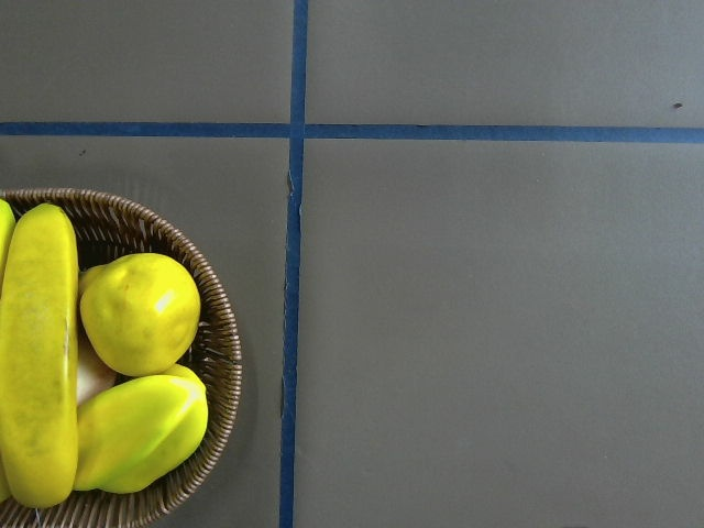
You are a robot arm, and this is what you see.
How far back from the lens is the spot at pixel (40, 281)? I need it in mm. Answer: 288 millimeters
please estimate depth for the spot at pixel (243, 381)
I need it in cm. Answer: 36.5 centimeters
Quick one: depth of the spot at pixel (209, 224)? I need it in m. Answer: 0.365 meters
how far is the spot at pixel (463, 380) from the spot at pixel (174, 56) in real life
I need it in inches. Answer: 12.1 inches
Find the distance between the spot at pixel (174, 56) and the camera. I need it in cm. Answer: 36.4 centimeters
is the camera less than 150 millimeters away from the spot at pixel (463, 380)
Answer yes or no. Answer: no
